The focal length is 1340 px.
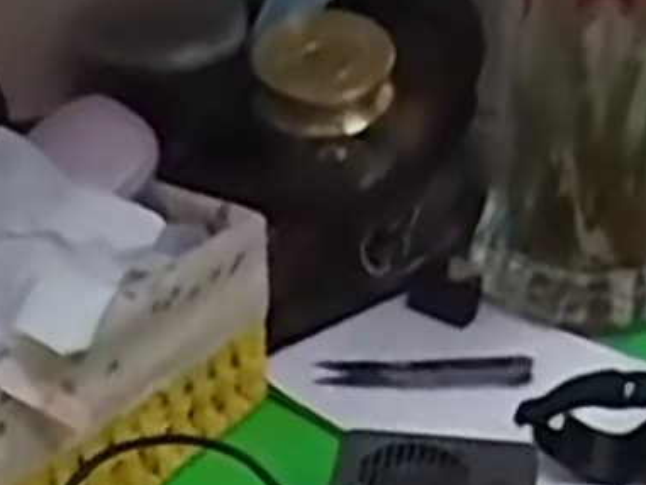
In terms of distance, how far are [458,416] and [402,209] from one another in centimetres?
14.2

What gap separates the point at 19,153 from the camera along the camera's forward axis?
56.9 centimetres

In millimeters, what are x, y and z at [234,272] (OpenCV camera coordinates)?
(-37, 13, 564)

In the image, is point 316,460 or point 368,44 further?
point 368,44

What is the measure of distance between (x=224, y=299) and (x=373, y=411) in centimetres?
9.2

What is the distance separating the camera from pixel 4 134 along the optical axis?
1.878ft

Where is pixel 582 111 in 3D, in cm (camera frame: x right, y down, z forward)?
(12.4, -6.3, 64.4)

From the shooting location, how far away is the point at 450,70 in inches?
30.80

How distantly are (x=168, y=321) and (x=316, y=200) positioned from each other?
0.600 feet

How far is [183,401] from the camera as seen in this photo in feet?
1.854

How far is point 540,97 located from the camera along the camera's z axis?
2.197 ft

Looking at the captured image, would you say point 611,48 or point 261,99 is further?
point 261,99

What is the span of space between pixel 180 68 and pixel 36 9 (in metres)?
0.078

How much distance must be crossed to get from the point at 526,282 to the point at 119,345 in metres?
0.266

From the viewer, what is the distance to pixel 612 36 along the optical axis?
1.925 ft

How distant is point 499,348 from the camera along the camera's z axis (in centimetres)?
64.2

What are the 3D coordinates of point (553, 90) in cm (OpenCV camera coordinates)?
(11.2, -7.3, 65.4)

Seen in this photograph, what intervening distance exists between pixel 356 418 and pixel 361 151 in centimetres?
15.1

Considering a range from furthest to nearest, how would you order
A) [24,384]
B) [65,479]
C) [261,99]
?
1. [261,99]
2. [65,479]
3. [24,384]

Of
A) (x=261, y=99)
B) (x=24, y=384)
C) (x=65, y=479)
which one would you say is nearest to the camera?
(x=24, y=384)

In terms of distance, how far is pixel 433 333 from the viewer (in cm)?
65.8

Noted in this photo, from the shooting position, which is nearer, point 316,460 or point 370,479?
point 370,479

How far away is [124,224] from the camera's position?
53.8cm
